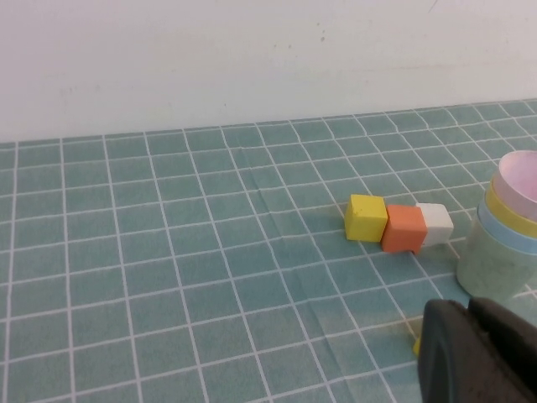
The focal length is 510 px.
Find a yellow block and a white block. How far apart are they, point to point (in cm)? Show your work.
Yellow block: pixel (366, 216), depth ≈ 51.7 cm
White block: pixel (439, 222), depth ≈ 53.2 cm
Difference across the image ≈ 7.8 cm
Depth difference = 53.2 - 51.7 = 1.5 cm
Total distance = √(difference across the image² + depth difference²) = √(7.8² + 1.5²) = 7.9 cm
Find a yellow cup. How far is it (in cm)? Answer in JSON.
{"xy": [515, 224], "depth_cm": 42.1}
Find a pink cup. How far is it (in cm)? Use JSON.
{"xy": [515, 178], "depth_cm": 42.1}
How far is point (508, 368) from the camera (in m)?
0.084
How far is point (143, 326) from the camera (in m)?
0.439
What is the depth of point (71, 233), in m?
0.508
